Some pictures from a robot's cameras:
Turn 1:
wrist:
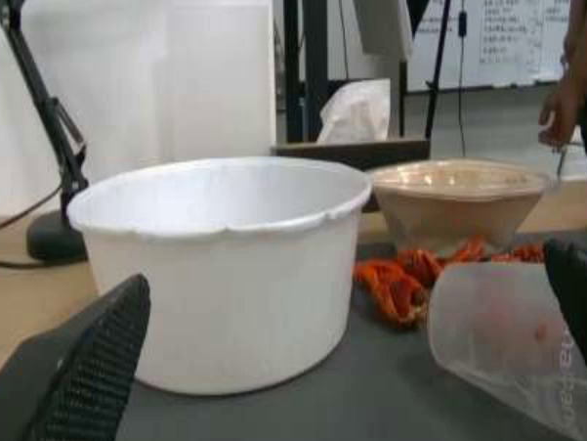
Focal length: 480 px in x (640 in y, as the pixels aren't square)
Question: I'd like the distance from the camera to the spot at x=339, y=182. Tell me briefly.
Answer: Close to 16.7 inches.

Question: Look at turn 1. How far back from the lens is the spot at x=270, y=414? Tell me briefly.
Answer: Maybe 11.7 inches.

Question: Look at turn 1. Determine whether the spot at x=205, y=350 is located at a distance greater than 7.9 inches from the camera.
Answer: yep

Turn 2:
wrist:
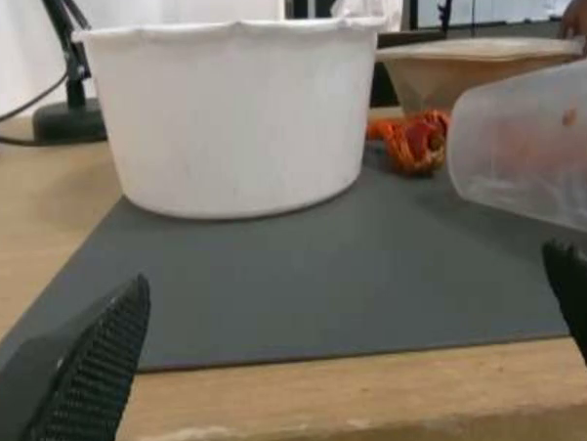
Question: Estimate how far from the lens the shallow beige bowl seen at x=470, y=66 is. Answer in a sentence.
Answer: I'd estimate 17.4 inches.

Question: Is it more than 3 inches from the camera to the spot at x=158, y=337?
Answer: yep

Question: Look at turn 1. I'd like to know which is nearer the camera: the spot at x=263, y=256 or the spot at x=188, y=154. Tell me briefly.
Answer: The spot at x=263, y=256.

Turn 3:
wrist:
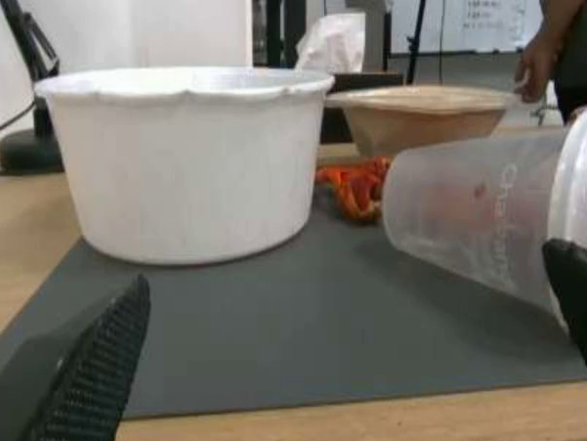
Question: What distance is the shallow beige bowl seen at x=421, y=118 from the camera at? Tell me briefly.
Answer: 18.7 inches, roughly.

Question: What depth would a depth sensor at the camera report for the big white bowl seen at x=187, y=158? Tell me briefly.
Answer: 11.8 inches or so.

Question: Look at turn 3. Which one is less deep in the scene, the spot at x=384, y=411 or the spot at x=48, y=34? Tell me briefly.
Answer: Closer: the spot at x=384, y=411

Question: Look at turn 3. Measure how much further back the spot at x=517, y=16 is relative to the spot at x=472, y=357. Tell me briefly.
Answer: 85.2 inches farther.

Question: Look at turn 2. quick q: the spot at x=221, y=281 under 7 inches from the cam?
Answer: nope

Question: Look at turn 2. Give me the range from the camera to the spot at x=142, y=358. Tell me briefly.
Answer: Roughly 7.3 inches from the viewpoint.

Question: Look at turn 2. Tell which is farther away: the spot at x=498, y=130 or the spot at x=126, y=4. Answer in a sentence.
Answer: It's the spot at x=126, y=4.

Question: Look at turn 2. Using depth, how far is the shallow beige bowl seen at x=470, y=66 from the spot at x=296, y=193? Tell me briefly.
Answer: Roughly 9.1 inches in a straight line.

